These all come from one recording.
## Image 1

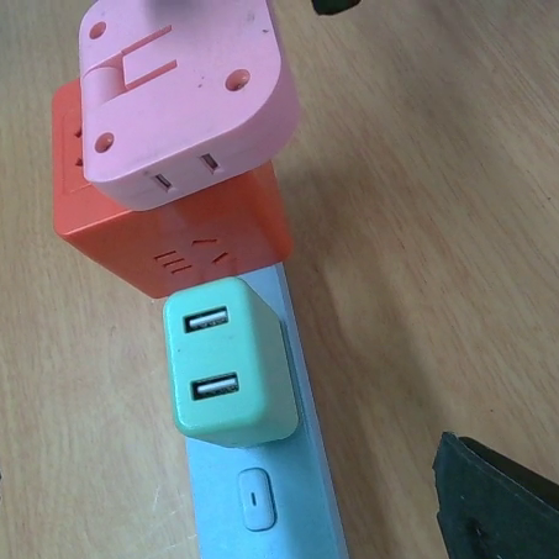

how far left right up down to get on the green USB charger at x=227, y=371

0.3 cm to the right / 0.2 cm up

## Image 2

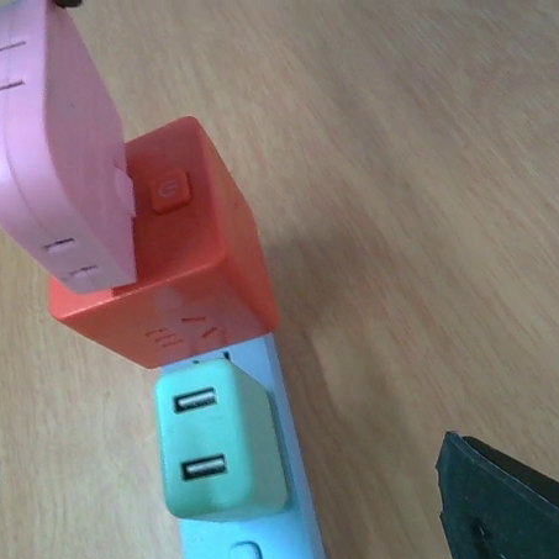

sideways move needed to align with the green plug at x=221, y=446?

0.2 cm to the right

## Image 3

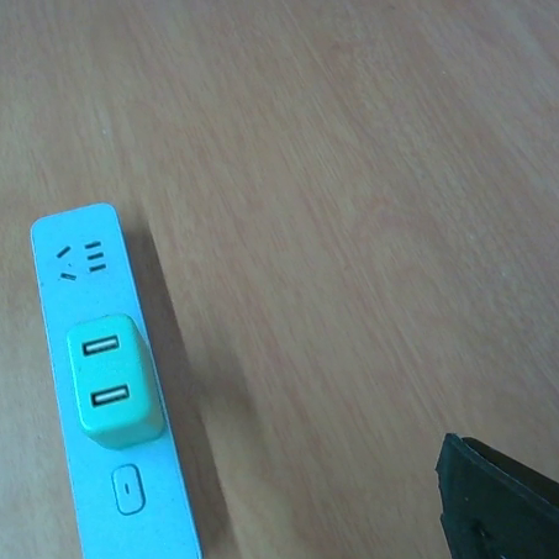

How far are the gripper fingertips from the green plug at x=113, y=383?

approximately 7.5 cm

